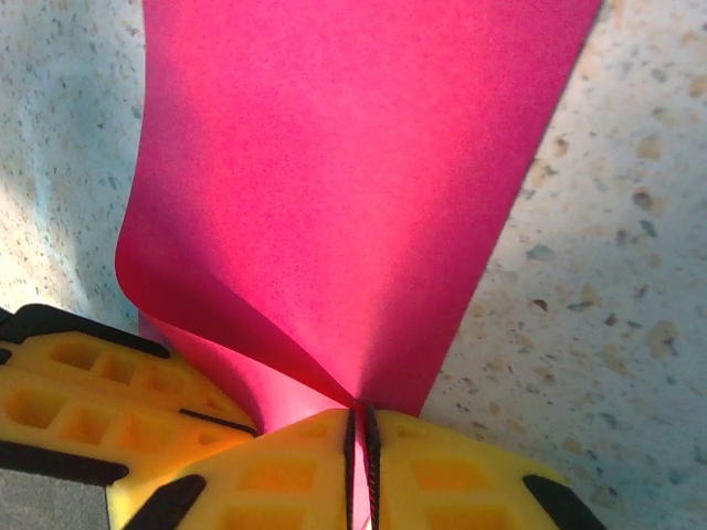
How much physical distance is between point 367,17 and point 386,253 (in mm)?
40

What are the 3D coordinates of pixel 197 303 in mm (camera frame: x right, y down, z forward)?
(-44, 9, 120)

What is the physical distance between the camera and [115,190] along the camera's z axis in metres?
0.13

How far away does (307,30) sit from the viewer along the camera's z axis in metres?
0.08

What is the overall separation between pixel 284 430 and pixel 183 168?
6.9 cm

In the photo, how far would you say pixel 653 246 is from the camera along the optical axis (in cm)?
5.7

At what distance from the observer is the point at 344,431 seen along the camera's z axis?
0.255 feet

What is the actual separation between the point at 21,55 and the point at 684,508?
8.06 inches

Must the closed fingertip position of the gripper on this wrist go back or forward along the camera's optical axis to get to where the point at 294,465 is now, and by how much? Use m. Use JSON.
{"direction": "back", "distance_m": 0.023}

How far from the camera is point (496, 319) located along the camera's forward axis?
0.07 meters

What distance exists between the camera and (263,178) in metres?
0.09

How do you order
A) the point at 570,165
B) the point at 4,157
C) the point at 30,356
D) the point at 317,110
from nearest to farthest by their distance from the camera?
the point at 570,165, the point at 317,110, the point at 30,356, the point at 4,157

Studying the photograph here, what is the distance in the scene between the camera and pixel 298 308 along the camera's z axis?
9.8cm

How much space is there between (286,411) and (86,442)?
4.5cm

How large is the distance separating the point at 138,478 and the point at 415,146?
0.281 feet

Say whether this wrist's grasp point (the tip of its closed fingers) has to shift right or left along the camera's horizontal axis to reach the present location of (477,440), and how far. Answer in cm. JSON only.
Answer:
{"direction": "right", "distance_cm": 2.2}

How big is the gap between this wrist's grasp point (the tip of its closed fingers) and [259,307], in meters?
0.04

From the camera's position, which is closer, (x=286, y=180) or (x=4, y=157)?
(x=286, y=180)

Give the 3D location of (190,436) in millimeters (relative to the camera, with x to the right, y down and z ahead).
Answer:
(-40, 41, 104)

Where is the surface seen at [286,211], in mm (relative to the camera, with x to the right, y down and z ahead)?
(-15, -12, 93)

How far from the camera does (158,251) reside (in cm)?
12.4

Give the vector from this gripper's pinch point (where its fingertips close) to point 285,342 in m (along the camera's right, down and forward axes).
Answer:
(-0.018, -0.017, 0.011)

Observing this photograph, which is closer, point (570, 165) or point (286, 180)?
point (570, 165)

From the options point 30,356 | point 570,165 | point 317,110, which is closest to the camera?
point 570,165

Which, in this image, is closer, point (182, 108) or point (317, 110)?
point (317, 110)

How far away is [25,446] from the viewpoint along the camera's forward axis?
3.26 inches

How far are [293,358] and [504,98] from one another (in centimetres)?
7.2
